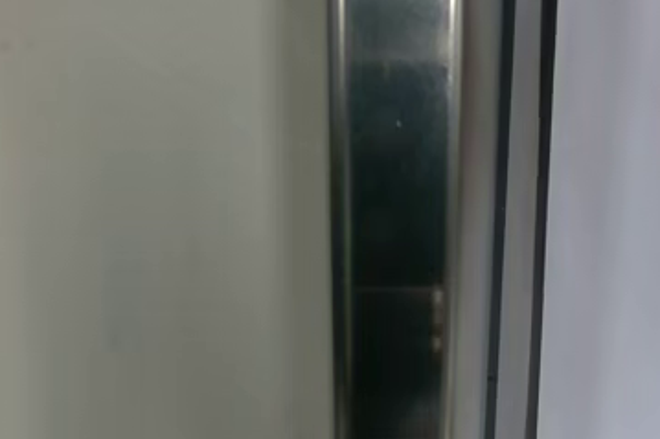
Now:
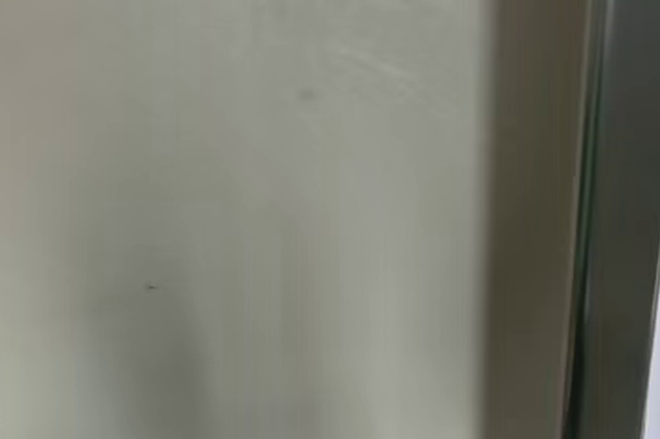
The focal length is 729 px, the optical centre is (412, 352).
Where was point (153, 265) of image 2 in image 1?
out of view
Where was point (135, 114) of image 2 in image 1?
out of view
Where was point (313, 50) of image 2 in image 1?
out of view
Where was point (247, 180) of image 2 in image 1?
out of view
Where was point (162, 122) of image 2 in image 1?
out of view
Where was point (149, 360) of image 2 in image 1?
out of view
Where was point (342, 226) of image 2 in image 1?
out of view
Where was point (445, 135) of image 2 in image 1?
out of view
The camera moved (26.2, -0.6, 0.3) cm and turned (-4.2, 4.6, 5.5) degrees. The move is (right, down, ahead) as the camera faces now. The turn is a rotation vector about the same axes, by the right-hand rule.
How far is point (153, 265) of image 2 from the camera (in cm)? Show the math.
In image 1: out of view, so can't triangulate
Depth ≈ 11.6 cm
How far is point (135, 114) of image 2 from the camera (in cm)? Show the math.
In image 1: out of view, so can't triangulate
Depth ≈ 10.7 cm
